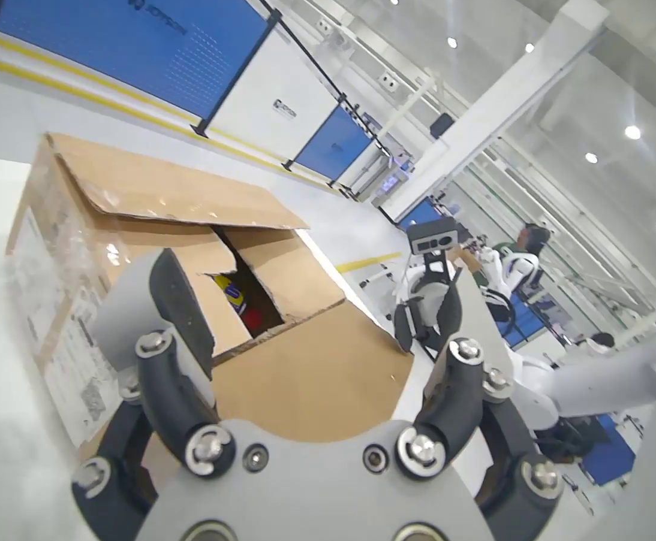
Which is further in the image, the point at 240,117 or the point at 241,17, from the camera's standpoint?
the point at 240,117

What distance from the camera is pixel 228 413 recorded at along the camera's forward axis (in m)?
0.168

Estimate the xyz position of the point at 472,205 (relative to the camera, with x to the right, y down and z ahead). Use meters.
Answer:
(3.139, -1.428, 6.254)

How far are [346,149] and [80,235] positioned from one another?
14.342ft

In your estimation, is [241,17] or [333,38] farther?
[333,38]

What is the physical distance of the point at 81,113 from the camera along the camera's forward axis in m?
1.475

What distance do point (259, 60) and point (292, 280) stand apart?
104.08 inches

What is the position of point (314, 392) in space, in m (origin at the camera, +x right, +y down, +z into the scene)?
(-0.010, 0.094, 0.224)

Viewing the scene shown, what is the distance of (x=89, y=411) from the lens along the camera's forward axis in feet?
0.663

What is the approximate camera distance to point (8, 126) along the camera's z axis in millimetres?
1062

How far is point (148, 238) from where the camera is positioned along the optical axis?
8.60 inches

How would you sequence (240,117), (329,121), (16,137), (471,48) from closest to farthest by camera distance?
(16,137), (240,117), (329,121), (471,48)

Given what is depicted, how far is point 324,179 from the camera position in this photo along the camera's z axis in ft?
14.871

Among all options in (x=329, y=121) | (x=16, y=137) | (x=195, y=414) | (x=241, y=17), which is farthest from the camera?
(x=329, y=121)

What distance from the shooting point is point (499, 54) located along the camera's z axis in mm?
4643

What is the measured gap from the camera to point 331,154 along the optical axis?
4.068 meters

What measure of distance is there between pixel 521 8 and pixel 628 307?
5.408 meters

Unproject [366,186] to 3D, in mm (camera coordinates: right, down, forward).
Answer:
(781, -1689, 5711)

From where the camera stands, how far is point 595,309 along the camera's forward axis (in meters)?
5.178

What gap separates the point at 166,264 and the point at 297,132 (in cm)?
357.8

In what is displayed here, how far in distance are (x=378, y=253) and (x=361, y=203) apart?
6.214 feet

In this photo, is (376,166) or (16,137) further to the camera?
(376,166)

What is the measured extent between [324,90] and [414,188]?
3506mm
